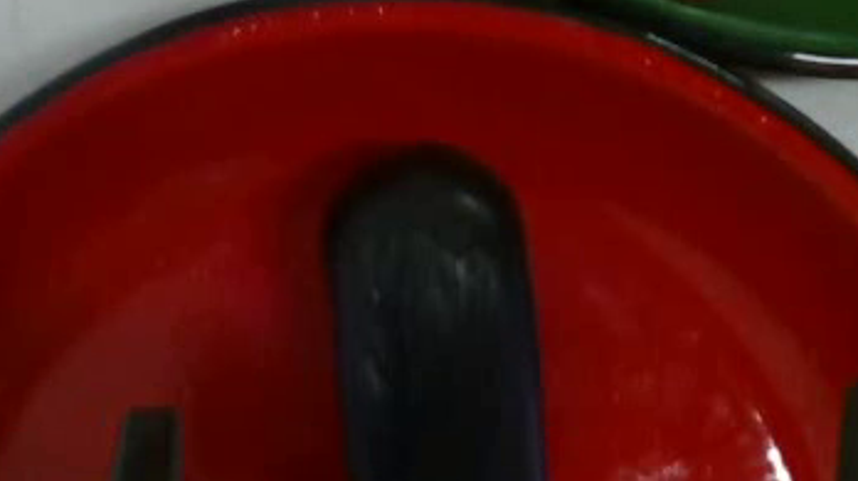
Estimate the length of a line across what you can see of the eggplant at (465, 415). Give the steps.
True size ≈ 3.5 cm
Edge pixels: (344, 426), (543, 408)
Size in the image = √((543 − 344)² + (426 − 408)²) = 200 px
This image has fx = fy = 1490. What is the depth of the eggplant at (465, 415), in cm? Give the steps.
Distance from the camera = focal length × true size / size in the image = 1490 × 3.5 / 200 = 26.1 cm
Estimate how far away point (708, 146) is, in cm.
27.2
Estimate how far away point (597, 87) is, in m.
0.272
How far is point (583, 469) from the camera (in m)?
0.294
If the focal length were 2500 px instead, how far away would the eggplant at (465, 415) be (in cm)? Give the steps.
Distance from the camera = focal length × true size / size in the image = 2500 × 3.5 / 200 = 43.8 cm
